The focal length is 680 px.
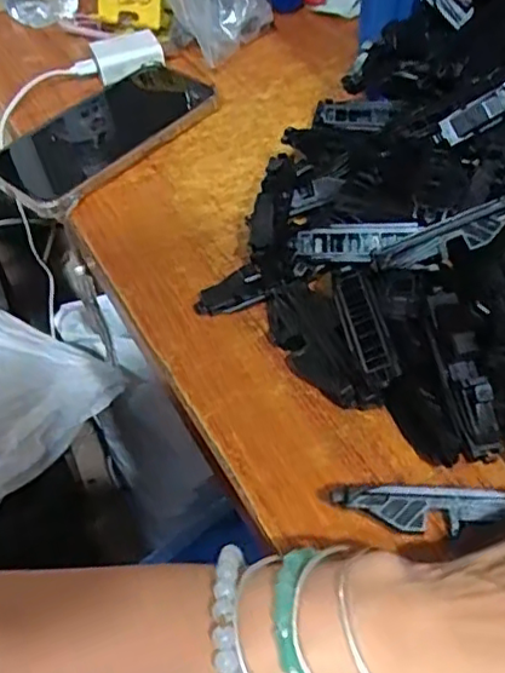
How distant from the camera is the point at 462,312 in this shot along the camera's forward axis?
30.9 cm

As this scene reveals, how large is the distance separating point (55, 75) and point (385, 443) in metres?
0.40

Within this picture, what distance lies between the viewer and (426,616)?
23.0 centimetres

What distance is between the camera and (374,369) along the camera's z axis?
299 mm

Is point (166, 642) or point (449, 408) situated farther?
point (449, 408)

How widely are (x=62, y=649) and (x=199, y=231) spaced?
0.847 ft

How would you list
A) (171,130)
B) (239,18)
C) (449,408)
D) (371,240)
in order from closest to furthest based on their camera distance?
1. (449,408)
2. (371,240)
3. (171,130)
4. (239,18)

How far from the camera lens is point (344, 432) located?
326 mm

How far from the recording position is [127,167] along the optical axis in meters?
0.46

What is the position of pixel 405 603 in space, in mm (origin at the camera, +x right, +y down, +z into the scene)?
(52, 90, 237)

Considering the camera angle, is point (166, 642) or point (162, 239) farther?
point (162, 239)

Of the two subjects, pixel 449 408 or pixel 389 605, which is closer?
pixel 389 605

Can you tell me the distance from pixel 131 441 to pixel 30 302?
1.925 ft

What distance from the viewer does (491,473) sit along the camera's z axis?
0.31 metres

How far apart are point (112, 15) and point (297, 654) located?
1.747ft

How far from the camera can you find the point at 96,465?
1.09 m

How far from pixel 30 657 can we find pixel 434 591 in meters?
0.14

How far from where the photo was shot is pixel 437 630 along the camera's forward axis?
226 millimetres

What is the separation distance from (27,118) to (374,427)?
391mm

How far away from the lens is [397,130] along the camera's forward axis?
0.39 m

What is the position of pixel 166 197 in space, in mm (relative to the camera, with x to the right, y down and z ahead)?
(-57, -92, 445)

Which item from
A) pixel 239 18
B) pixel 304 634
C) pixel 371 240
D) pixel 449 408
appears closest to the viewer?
pixel 304 634

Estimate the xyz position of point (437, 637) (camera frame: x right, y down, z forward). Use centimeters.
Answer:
(6.0, 9.7, 22.6)
